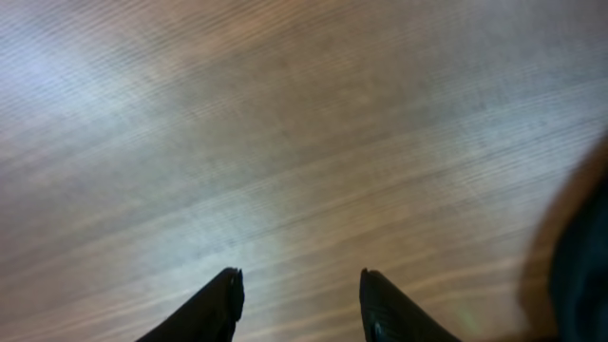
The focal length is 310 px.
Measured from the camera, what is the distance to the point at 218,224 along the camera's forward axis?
23.1cm

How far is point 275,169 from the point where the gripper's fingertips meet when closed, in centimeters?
12.4

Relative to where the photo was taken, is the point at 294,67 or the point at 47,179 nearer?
the point at 294,67

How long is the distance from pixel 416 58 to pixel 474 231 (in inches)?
5.66

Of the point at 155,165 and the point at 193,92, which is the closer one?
the point at 193,92

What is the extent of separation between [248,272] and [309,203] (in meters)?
0.081

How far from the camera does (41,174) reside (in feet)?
0.688

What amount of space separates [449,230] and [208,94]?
20.2 cm

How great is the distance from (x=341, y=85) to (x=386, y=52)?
0.032 metres

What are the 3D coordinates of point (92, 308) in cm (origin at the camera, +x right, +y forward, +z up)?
(-18.1, 26.4, -12.0)

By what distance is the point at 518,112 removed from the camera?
0.652 ft

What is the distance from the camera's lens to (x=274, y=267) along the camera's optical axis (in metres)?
0.250

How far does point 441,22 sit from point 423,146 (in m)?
0.076

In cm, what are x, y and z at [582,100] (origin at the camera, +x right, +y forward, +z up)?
(18.1, 19.6, 4.5)

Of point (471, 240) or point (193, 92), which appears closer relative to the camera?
point (193, 92)

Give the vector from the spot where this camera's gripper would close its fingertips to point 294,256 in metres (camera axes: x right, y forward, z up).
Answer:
(-0.006, 0.150, -0.034)

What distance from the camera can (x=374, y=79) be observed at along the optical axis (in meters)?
0.188

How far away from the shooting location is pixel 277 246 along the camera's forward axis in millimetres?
241

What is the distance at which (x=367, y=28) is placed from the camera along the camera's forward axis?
17.6 centimetres

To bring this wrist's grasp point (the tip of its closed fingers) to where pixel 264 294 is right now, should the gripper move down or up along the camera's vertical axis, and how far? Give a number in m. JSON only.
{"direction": "down", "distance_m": 0.071}

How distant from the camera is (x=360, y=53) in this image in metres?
0.182

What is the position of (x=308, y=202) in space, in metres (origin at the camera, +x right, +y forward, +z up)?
(0.005, 0.224, -0.024)

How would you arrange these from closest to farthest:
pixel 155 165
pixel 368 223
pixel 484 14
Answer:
1. pixel 484 14
2. pixel 155 165
3. pixel 368 223

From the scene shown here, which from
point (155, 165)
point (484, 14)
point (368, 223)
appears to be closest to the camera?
point (484, 14)

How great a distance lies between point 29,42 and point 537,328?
1.496 ft

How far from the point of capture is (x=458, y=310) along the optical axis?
0.909ft

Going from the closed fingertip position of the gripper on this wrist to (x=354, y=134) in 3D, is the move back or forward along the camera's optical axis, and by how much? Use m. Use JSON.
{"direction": "forward", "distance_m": 0.108}
